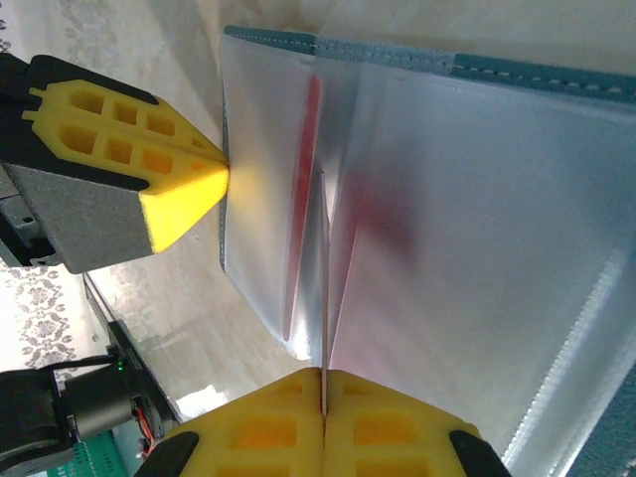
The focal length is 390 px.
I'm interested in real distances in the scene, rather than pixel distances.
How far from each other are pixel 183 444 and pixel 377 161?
74 millimetres

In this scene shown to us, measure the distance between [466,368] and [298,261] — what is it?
2.31 inches

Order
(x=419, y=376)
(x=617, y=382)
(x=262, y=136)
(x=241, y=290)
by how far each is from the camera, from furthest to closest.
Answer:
(x=241, y=290)
(x=262, y=136)
(x=419, y=376)
(x=617, y=382)

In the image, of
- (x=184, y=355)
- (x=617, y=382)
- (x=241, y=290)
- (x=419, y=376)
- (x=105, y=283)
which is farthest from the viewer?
(x=105, y=283)

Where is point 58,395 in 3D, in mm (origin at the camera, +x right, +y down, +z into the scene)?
(-245, 143, 364)

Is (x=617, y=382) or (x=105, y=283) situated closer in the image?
(x=617, y=382)

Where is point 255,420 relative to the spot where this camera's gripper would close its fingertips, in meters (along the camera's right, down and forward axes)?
(-0.012, -0.003, -0.023)

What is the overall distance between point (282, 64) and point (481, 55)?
0.200 feet

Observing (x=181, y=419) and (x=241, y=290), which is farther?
(x=181, y=419)

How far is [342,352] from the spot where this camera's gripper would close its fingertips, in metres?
0.04

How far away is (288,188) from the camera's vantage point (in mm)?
122

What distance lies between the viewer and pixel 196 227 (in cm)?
21.3

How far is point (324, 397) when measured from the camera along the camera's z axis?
7.3 centimetres

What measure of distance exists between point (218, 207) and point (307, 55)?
94 mm

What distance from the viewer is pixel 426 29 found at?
85mm

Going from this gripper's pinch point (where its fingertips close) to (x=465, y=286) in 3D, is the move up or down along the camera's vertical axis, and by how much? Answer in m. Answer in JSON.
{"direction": "up", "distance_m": 0.025}

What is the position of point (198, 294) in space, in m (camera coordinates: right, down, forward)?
(-0.071, 0.031, 0.231)

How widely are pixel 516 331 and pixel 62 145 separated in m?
0.13

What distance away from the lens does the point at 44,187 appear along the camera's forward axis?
0.11 m

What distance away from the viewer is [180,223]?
142 mm

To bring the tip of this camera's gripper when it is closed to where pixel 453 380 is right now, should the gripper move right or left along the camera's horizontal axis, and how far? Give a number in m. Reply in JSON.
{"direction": "right", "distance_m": 0.033}

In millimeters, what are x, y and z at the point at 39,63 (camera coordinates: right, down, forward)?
(-93, -60, 129)

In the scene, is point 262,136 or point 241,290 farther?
point 241,290

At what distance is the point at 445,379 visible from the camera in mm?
98

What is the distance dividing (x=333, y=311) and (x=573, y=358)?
6.7 centimetres

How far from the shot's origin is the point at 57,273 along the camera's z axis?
627mm

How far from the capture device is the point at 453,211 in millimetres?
86
